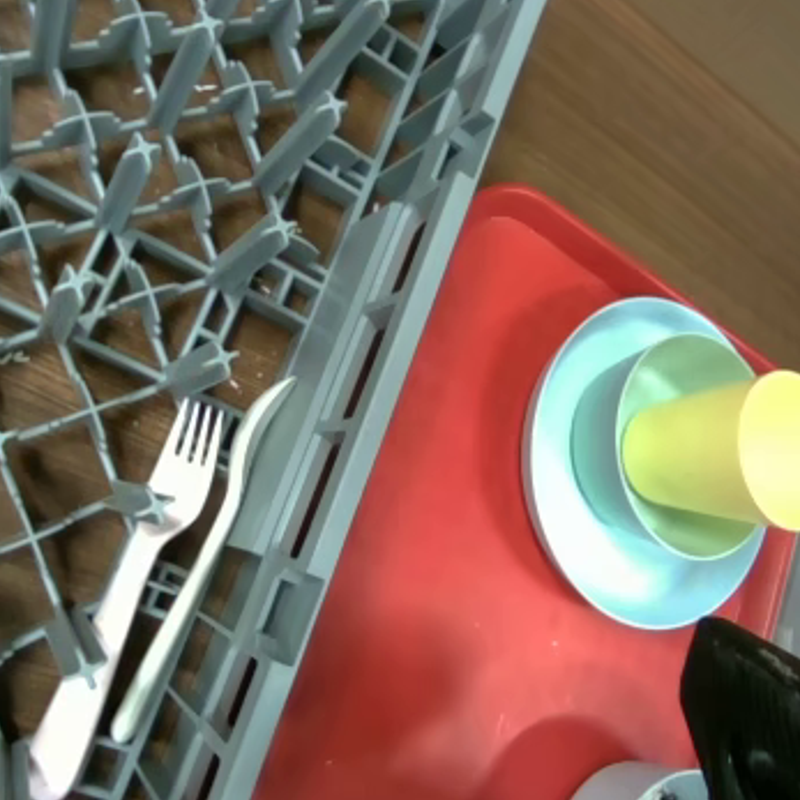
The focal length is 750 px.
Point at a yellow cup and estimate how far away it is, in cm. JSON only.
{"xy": [731, 450], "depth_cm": 34.8}
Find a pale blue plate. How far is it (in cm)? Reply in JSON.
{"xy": [655, 589], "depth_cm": 42.5}
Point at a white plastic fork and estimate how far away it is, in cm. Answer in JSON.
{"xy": [183, 473], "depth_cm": 30.2}
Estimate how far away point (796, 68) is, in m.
0.474
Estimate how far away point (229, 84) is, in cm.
33.1
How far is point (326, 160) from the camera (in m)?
0.361
